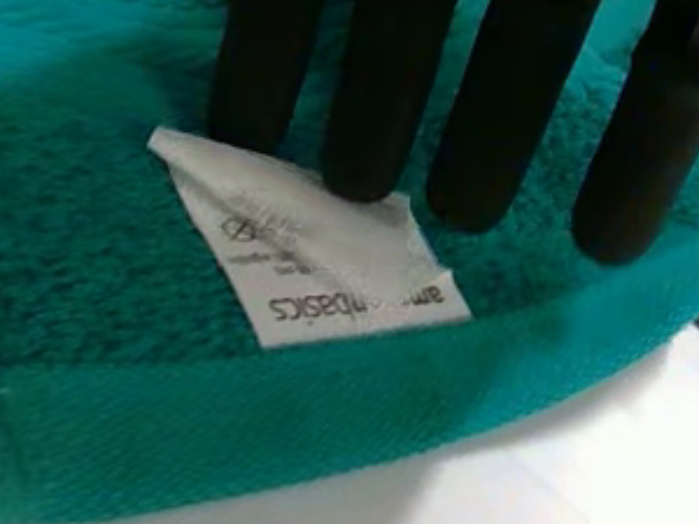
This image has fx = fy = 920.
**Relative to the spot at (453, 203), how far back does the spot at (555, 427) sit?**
3.0 centimeters behind.

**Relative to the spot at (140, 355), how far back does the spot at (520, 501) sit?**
3.1 centimeters behind.

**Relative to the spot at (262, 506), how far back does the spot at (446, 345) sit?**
2.5 centimeters behind.

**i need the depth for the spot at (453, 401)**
Its depth is about 14.4 centimeters.

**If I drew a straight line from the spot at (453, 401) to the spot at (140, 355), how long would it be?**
Close to 5.2 centimeters.

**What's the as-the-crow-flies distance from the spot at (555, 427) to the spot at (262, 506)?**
Best guess: 6.8 centimeters.

